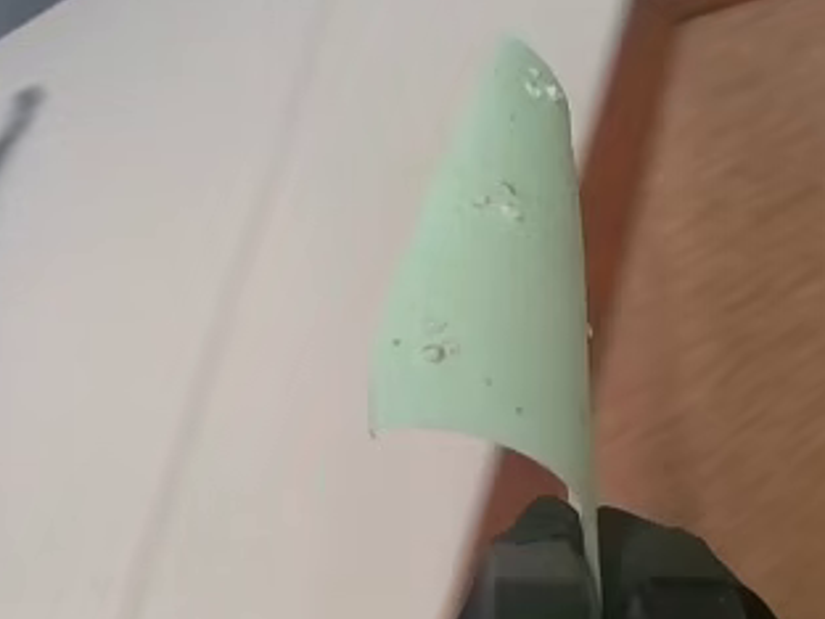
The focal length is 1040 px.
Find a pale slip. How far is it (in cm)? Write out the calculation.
Pixel: (487, 265)
Edges: (386, 308), (586, 301)
Size in the image = sqrt((586 - 386)^2 + (308 - 301)^2) = 200 px
Real size: about 2.2 cm
Distance from the camera = focal length * real size / size in the image = 1040 * 2.2 / 200 = 11.4 cm
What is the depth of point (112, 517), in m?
0.277
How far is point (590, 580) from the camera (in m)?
0.079
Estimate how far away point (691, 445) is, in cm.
18.4
